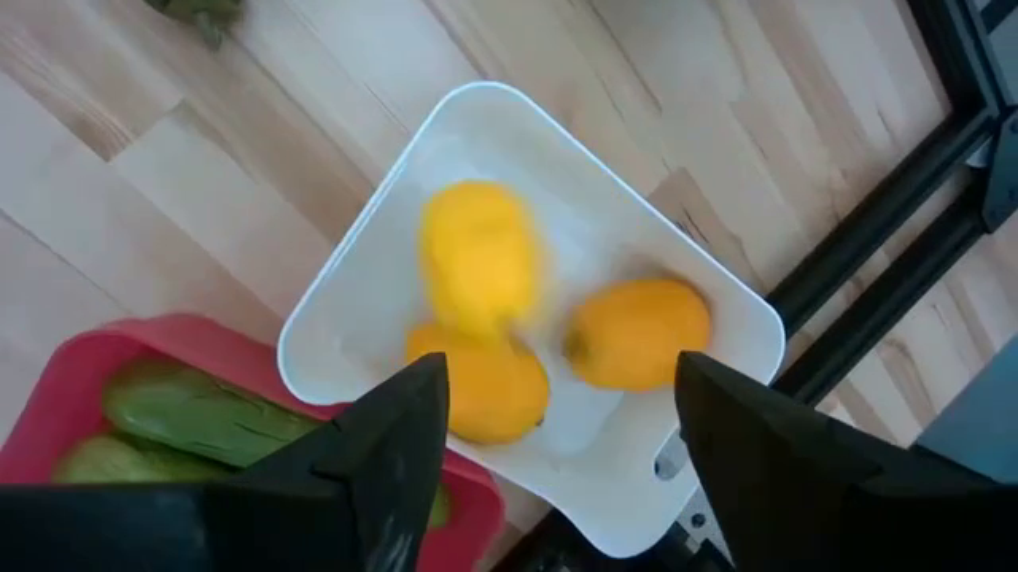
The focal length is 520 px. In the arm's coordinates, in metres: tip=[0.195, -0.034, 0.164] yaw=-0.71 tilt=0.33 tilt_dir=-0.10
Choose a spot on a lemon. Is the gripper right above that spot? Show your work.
Lemon: pixel (479, 259)
Spot straight below the gripper: (451, 271)
Error right in the image ≈ 0.000 m
Error up in the image ≈ 0.015 m
Image right, in the arm's axes = (cos(yaw), sin(yaw)) = (cos(-0.71), sin(-0.71)) = (0.758, -0.652)
Image up, in the arm's axes = (-sin(yaw), cos(yaw)) = (0.652, 0.758)
Move = error right × image right + error up × image up = 0.000 × (0.758, -0.652) + 0.015 × (0.652, 0.758) = (0.010, 0.011) m
Goal = tip + move = (0.195, -0.034) + (0.010, 0.011) = (0.205, -0.023) m
Length of the move = √(0.010² + 0.011²) = 0.015 m
Lined up (within 0.02 m)? 0.015 < 0.02, so yes
